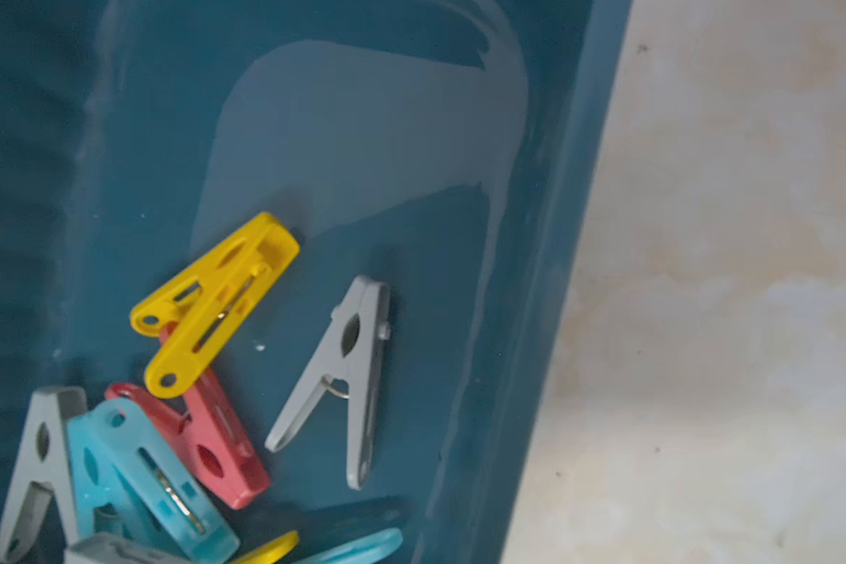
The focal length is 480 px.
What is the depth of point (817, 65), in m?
0.127
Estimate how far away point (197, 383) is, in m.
0.152
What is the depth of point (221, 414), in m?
0.154
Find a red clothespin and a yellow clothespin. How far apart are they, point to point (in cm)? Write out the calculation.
Red clothespin: at (210, 440), depth ≈ 15.2 cm
Yellow clothespin: at (210, 298), depth ≈ 14.6 cm
Gap in the image plane ≈ 4.2 cm
Depth gap = 15.2 - 14.6 = 0.6 cm
Straight-line distance = √(gap in the image plane² + depth gap²) = √(4.2² + 0.6²) = 4.2 cm
